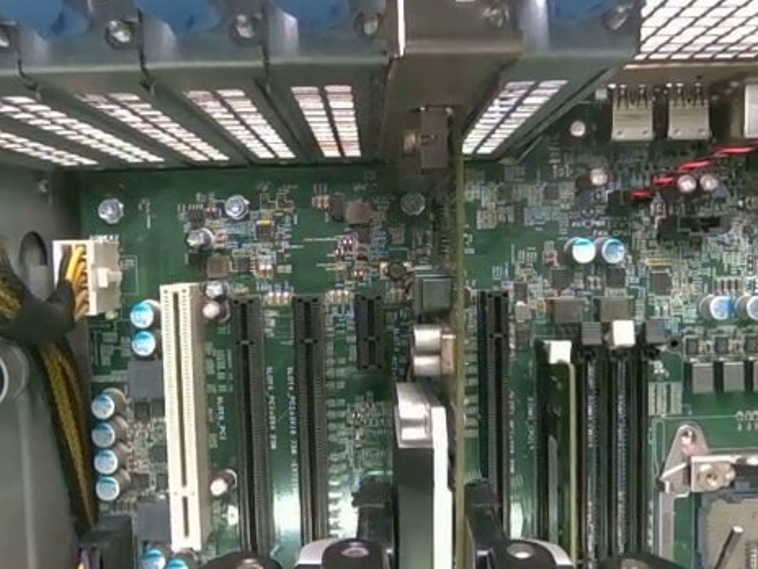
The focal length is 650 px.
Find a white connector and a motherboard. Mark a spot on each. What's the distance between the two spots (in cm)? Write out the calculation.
White connector: pixel (182, 300), depth ≈ 20.3 cm
Motherboard: pixel (678, 373), depth ≈ 22.0 cm
Gap in the image plane ≈ 16.7 cm
Depth gap = 22.0 − 20.3 = 1.7 cm
Distance = √(gap in the image plane² + depth gap²) = √(16.7² + 1.7²) = 16.8 cm
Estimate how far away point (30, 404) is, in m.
0.192
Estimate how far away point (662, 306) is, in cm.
21.9
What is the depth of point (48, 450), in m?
0.202
